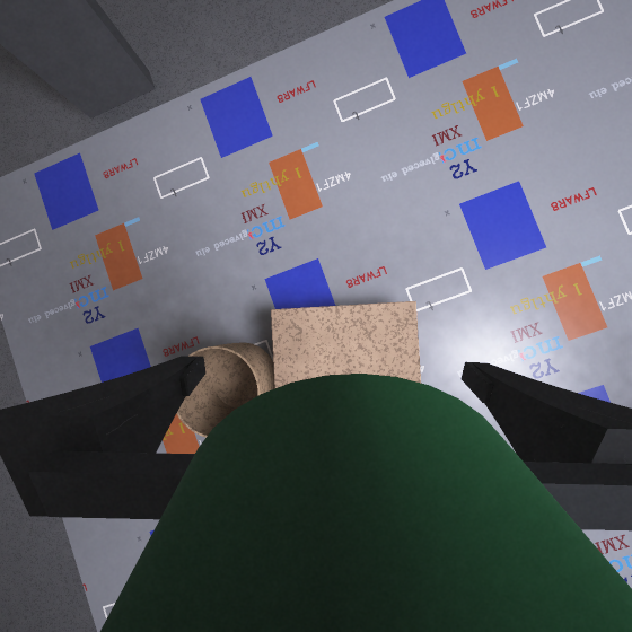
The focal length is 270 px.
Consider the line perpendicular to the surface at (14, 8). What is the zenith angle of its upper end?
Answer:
About 90°
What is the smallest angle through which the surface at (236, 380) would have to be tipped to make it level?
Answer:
About 0°
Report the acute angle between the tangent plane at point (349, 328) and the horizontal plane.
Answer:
About 0°
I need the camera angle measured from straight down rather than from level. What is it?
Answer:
About 5°
